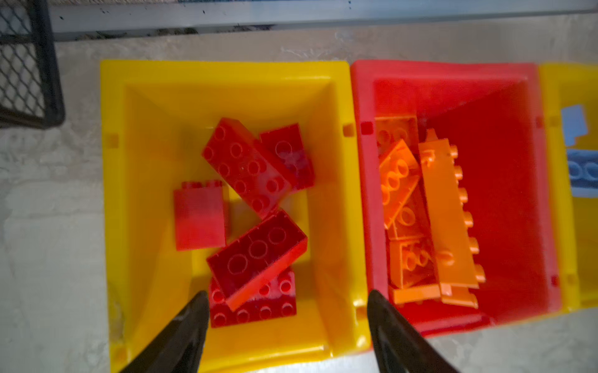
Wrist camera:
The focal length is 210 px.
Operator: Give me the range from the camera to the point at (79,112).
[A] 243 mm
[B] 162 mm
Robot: [B]
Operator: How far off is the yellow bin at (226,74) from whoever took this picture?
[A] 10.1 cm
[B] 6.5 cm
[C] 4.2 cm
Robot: [A]
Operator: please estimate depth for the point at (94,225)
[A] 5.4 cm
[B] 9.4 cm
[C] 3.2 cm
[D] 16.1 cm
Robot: [D]
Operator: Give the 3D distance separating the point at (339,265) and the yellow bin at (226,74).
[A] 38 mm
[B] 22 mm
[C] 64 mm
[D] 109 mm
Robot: [D]
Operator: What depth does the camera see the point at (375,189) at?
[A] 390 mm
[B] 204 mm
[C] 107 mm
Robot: [C]
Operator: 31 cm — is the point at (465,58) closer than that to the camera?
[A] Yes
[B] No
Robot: [A]
